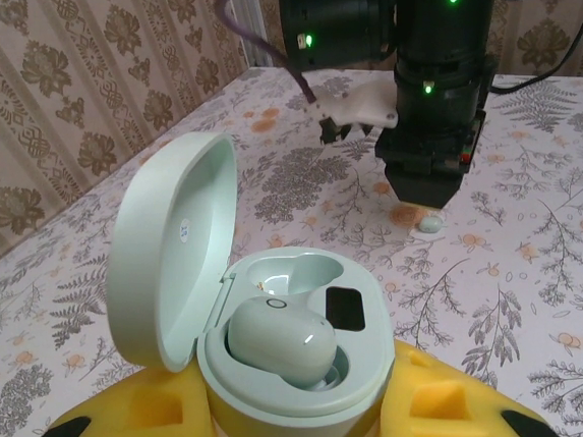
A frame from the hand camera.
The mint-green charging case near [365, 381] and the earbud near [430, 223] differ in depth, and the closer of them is the mint-green charging case.
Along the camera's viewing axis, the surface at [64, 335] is 0.383 m out.
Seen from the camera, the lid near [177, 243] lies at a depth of 0.086 m.
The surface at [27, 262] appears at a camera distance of 0.483 m.
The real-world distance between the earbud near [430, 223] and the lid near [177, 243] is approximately 0.348 m.
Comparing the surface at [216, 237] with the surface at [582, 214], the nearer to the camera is the surface at [216, 237].
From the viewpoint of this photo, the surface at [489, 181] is 0.432 m away.
